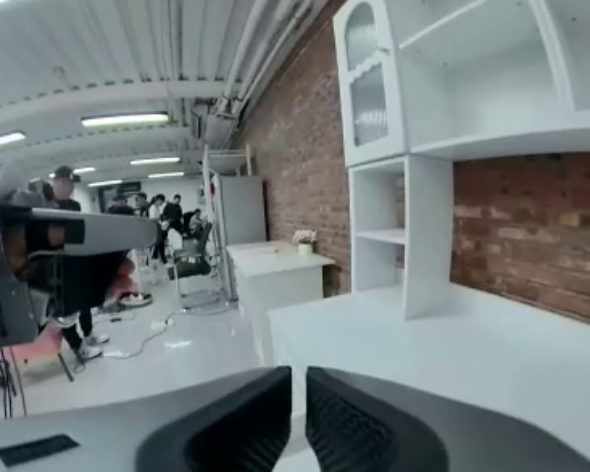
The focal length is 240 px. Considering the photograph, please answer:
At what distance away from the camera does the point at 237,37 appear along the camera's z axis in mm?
2046

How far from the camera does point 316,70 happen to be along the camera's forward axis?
1541mm

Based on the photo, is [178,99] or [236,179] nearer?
[236,179]

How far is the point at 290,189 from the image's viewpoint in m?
2.21

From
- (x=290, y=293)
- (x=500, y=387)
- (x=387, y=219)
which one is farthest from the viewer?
(x=290, y=293)

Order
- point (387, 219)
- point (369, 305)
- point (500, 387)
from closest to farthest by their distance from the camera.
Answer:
point (500, 387) → point (369, 305) → point (387, 219)

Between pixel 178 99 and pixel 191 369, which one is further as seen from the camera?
pixel 178 99

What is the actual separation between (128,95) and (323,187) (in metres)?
2.79

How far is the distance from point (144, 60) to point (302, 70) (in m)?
1.88

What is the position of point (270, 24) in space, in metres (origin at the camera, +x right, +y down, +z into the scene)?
(-0.193, -1.619, 1.530)

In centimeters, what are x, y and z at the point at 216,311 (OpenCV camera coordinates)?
(-87.8, 84.4, 256.6)

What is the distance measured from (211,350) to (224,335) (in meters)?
0.24

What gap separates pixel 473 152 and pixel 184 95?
132.10 inches

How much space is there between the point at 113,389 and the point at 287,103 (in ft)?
8.81

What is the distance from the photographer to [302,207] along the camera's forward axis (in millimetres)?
2034

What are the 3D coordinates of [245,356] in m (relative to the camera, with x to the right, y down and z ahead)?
(-0.389, 0.946, 1.750)

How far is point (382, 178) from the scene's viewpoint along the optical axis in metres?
0.92

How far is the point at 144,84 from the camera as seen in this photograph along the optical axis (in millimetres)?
2507

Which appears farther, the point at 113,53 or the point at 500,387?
the point at 113,53

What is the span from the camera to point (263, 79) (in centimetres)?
239.6

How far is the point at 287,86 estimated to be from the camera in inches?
79.84

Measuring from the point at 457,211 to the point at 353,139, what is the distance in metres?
0.46

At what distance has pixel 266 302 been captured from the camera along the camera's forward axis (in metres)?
1.44
